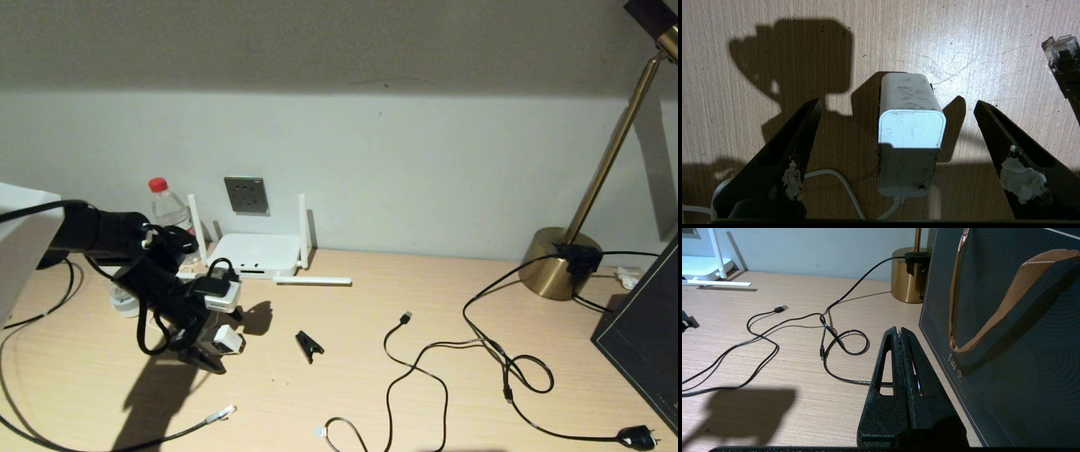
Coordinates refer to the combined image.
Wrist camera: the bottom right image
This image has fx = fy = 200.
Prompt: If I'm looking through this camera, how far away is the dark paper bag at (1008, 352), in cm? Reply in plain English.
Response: The distance between the lens and the dark paper bag at (1008, 352) is 21.3 centimetres.

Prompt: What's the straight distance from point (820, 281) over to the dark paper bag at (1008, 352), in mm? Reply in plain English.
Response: The segment joining point (820, 281) and the dark paper bag at (1008, 352) has a length of 559 millimetres.

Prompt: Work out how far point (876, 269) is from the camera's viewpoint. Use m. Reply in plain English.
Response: From where the picture was taken, point (876, 269) is about 0.614 metres away.

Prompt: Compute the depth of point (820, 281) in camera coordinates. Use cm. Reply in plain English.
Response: The camera sees point (820, 281) at a depth of 62.3 centimetres.

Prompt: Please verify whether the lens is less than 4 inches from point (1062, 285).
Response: no

